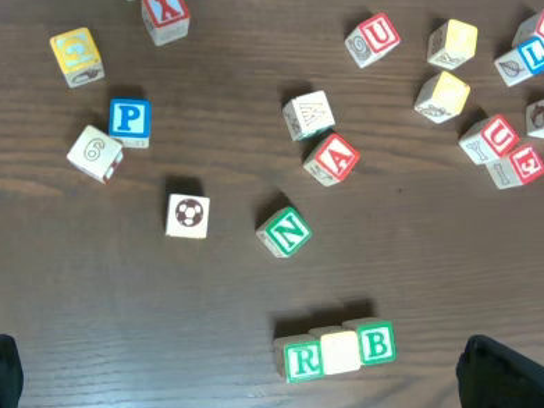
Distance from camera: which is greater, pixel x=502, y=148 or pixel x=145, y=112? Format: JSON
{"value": "pixel x=502, y=148"}
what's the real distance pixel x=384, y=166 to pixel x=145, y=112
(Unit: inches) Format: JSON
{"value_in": 8.5}
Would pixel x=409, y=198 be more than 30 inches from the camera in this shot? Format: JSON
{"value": false}
